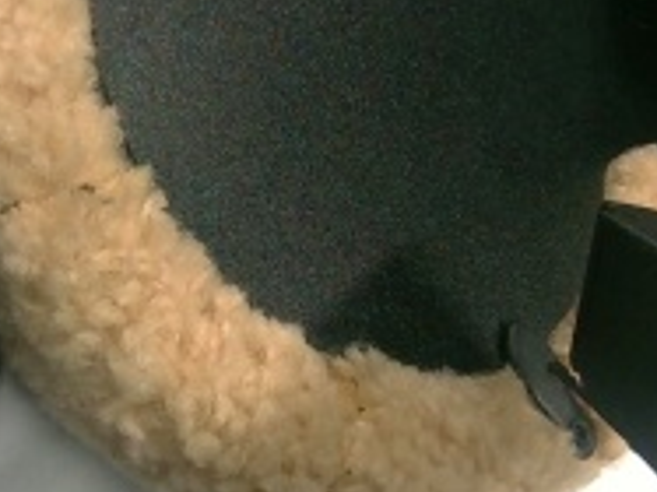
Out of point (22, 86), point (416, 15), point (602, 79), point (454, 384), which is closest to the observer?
point (22, 86)

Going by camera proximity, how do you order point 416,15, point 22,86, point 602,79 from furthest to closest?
point 602,79
point 416,15
point 22,86

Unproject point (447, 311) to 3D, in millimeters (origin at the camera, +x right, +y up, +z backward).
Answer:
(17, -9, -111)

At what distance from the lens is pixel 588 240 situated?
0.126 metres

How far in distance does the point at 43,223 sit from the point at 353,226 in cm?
4.3

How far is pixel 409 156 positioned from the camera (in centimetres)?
11.7

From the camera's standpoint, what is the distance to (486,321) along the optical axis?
109mm

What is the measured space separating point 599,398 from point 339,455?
34 mm

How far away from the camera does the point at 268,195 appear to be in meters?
0.100

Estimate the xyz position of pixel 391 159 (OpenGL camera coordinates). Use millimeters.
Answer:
(9, 13, -115)

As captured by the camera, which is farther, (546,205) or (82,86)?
(546,205)

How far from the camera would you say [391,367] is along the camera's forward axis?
102mm

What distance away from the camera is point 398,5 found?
0.410ft

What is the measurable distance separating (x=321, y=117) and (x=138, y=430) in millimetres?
51

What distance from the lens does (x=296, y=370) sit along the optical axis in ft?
0.300

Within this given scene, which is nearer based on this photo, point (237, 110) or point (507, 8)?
point (237, 110)

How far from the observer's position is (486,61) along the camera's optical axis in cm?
13.3

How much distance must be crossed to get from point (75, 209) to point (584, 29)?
4.22 inches

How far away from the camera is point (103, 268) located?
8.2 cm

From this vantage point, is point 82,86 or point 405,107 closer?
point 82,86

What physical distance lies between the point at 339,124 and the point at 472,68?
3.2cm

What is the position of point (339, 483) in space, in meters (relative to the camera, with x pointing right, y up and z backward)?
(0.001, -0.028, -0.090)
